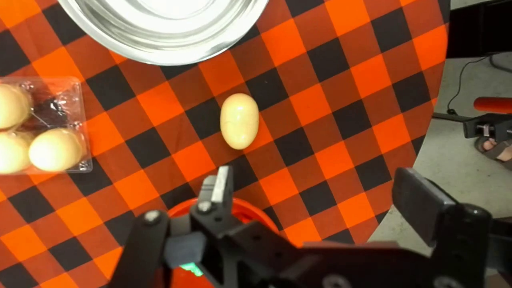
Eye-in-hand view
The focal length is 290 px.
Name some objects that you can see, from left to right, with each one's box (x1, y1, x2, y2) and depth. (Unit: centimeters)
clear plastic egg carton: [0, 77, 93, 175], 33.2 cm
beige egg: [29, 128, 85, 172], 29.3 cm
metal bowl: [58, 0, 268, 66], 29.5 cm
beige egg: [220, 93, 259, 150], 31.5 cm

